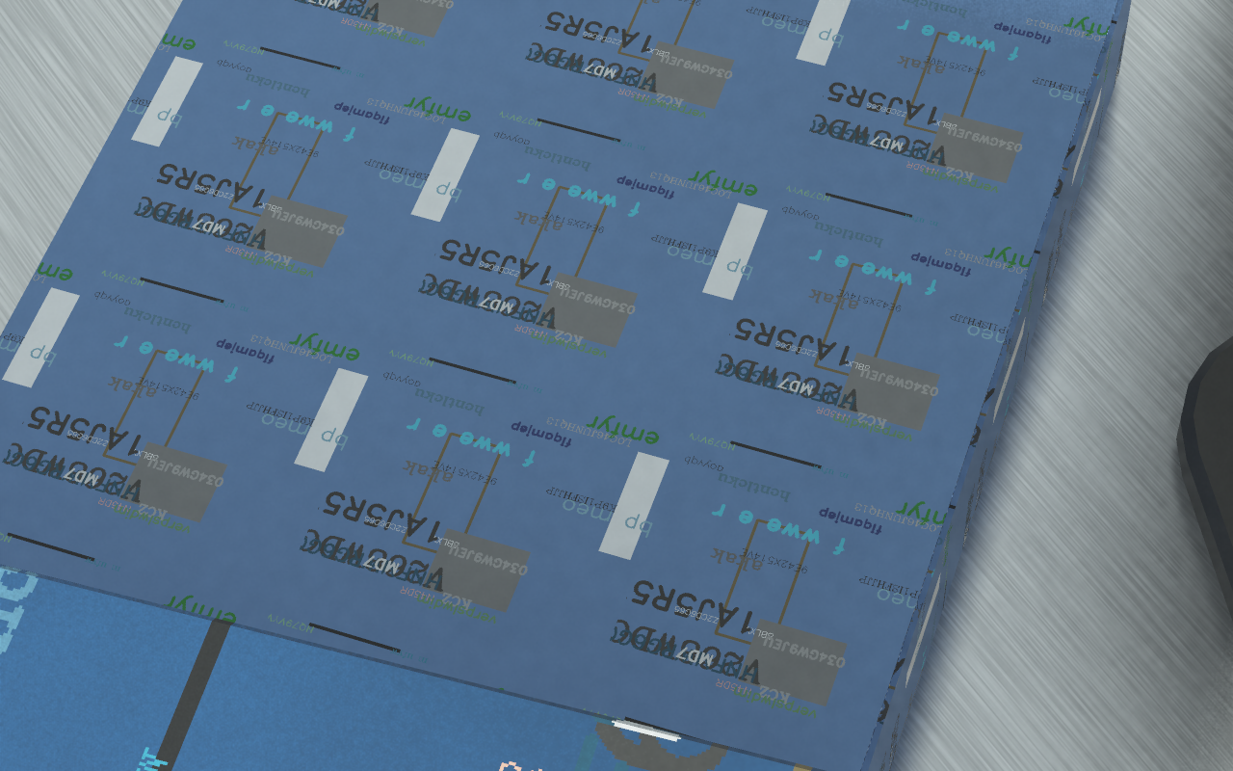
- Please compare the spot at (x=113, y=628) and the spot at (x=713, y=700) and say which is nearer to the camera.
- the spot at (x=113, y=628)
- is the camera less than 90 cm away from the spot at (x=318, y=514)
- yes
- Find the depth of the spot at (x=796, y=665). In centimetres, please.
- 48.8 cm
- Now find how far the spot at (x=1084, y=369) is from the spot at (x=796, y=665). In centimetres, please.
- 10.2 cm
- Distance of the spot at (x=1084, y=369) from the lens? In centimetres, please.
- 55.8 cm
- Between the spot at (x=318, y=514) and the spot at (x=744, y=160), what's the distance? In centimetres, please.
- 10.1 cm
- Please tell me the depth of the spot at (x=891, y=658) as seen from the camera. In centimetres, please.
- 48.8 cm
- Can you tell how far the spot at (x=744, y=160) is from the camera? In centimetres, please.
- 54.2 cm
